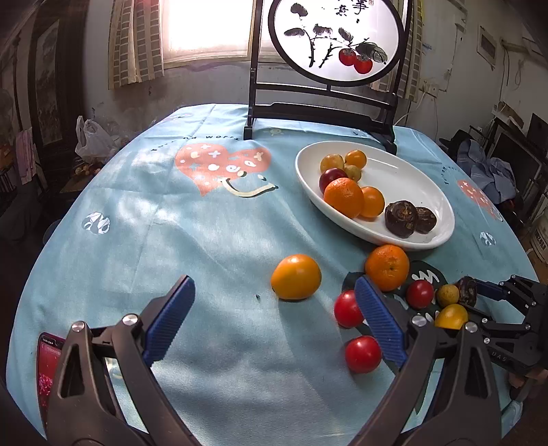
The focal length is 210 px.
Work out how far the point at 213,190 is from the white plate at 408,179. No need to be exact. Approximately 13 inches.
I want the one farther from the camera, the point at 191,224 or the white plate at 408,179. The farther one is the white plate at 408,179.
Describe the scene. A table covered with a light blue patterned cloth stands in a cluttered room with a curtained window. Small round fruits lie on the cloth and on a white plate, with a round decorated panel on a dark stand behind them. Black gripper fingers with blue pads reach in from the bottom edge.
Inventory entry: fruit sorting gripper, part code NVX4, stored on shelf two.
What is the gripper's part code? The gripper's part code is NVX4.
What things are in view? There is a table with a light blue cloth, a white plate, orange, yellow, red and dark fruit, a round decorated panel on a dark stand, a window with curtains, and black gripper parts.
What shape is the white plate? The white plate is oval as seen in the photo.
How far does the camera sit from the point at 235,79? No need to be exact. 35 inches or so.
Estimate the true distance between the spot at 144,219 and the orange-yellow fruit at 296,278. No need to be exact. Around 7 inches, point to point.
